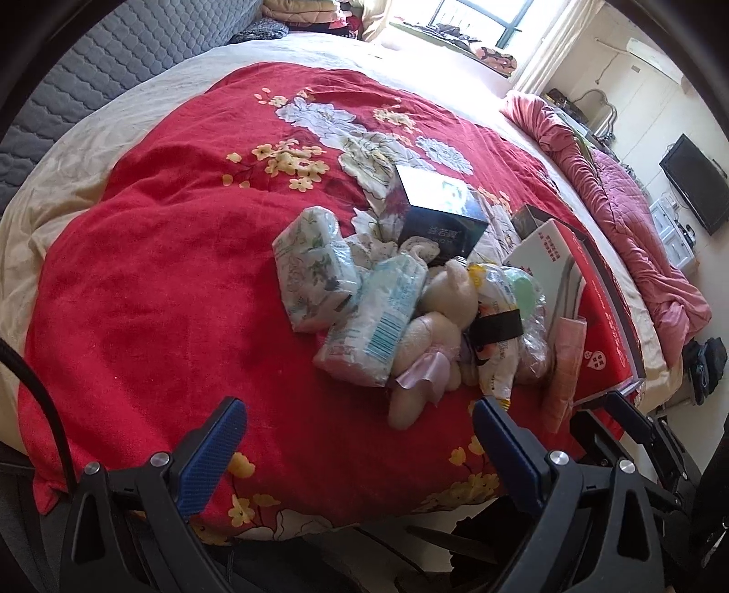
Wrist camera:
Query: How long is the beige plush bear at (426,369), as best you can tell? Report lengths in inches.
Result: 3.8 inches
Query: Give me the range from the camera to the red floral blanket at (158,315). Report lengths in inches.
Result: 5.9 inches
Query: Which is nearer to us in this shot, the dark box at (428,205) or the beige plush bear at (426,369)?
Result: the beige plush bear
